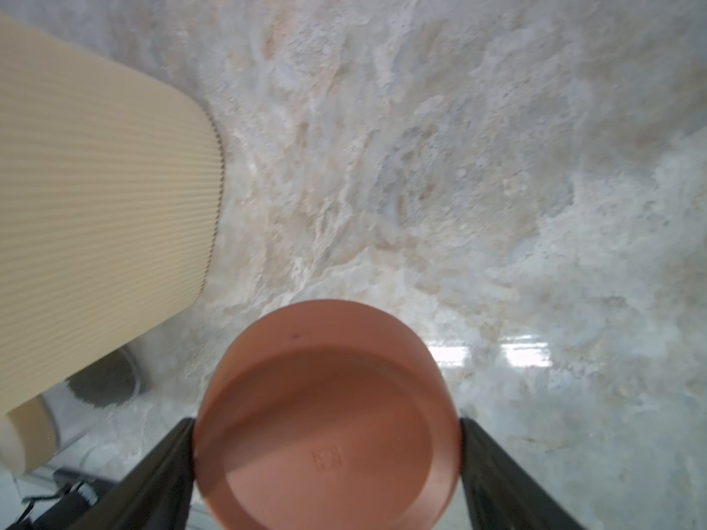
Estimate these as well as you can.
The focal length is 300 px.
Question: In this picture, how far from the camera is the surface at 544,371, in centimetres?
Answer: 20.5 cm

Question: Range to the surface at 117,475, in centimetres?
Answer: 42.3 cm

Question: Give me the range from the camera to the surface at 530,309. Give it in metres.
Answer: 0.199 m

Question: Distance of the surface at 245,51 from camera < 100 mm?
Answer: Nope

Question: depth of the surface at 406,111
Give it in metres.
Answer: 0.195 m

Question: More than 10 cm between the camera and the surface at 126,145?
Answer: Yep

